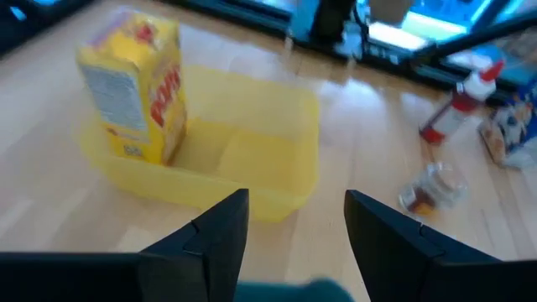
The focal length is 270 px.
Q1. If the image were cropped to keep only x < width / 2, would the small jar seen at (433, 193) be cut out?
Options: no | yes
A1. yes

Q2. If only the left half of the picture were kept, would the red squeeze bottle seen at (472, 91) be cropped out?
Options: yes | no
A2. yes

